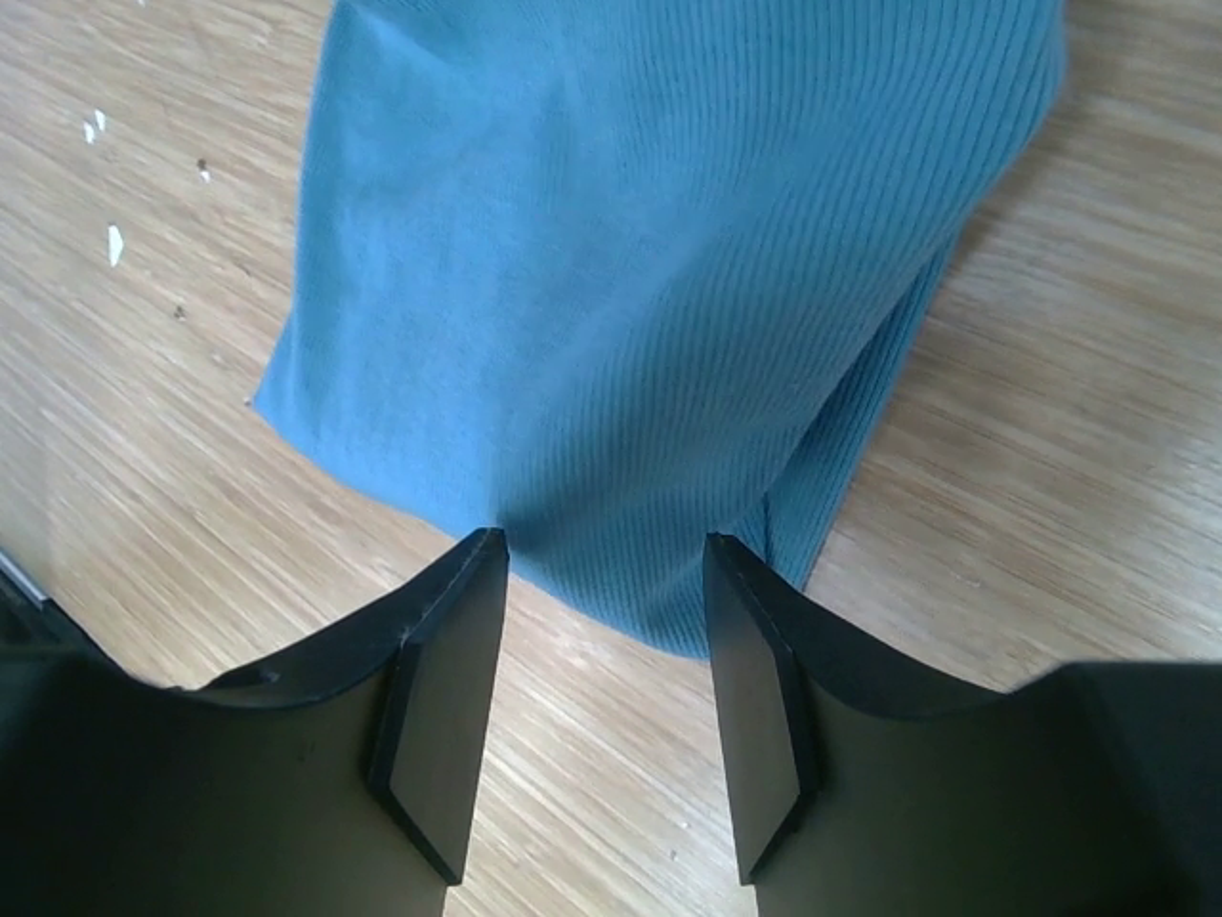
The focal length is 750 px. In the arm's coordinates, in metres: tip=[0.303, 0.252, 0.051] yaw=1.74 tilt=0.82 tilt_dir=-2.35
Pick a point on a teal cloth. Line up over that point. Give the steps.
Teal cloth: pixel (625, 247)
Where the gripper would land: (608, 543)
Error right in the picture ~ -0.003 m
Error up in the picture ~ 0.058 m
Picture right, in the arm's axes = (cos(yaw), sin(yaw)) = (cos(1.74), sin(1.74)) = (-0.168, 0.986)
Picture up, in the arm's axes = (-sin(yaw), cos(yaw)) = (-0.986, -0.168)
Move = error right * picture right + error up * picture up = -0.003 * (-0.168, 0.986) + 0.058 * (-0.986, -0.168) = (-0.057, -0.013) m
Target = tip + move = (0.303, 0.252) + (-0.057, -0.013) = (0.246, 0.239) m
Distance to move = sqrt((-0.057)**2 + (-0.013)**2) = 0.058 m
Lined up before moving (within 0.02 m)? 0.058 >= 0.02, so no
